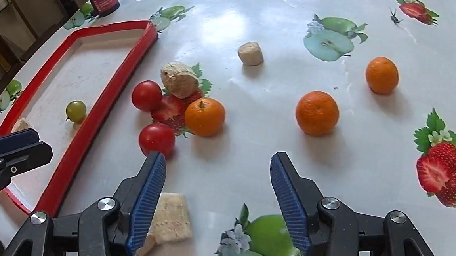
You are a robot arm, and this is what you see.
Prompt: Which direction, left or right, is a sideways-moving arm going if it passes over the oranges before the green grape near (76, 110)?
Response: Left.

Prompt: If I tell you to grab whichever is farther right in the image, which do you take, the oranges or the green grape near (76, 110)?
Response: The oranges.

